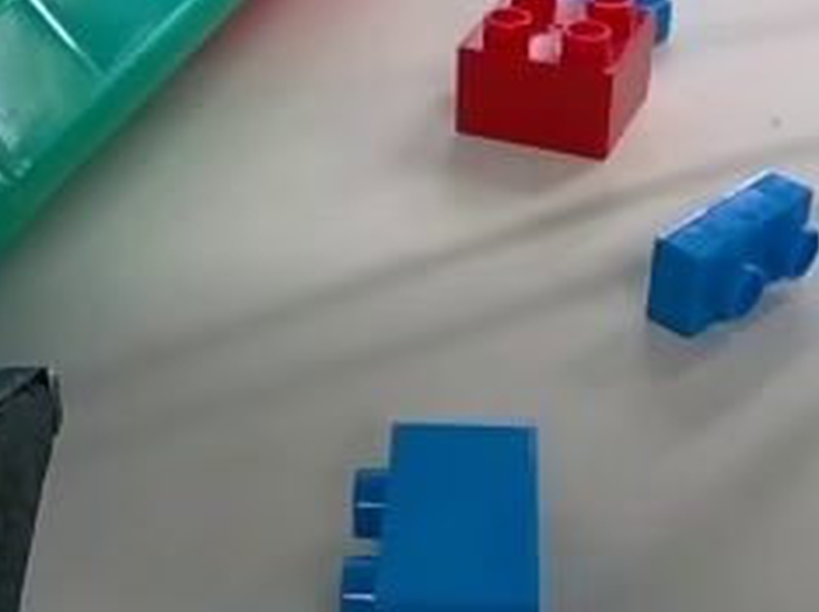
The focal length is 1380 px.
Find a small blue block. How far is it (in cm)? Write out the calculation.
Location: (750, 243)
Opposite edges: (648, 309), (809, 210)
Size in pixels = sqrt((809 - 648)**2 + (309 - 210)**2) = 189 px
True size ~ 3.2 cm
Distance from the camera = focal length * true size / size in pixels = 1380 * 3.2 / 189 = 23.4 cm
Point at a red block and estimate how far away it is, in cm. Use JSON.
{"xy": [554, 71], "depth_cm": 26.1}
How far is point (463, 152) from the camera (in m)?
0.269
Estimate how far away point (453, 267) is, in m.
0.236
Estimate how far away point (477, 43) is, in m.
0.267
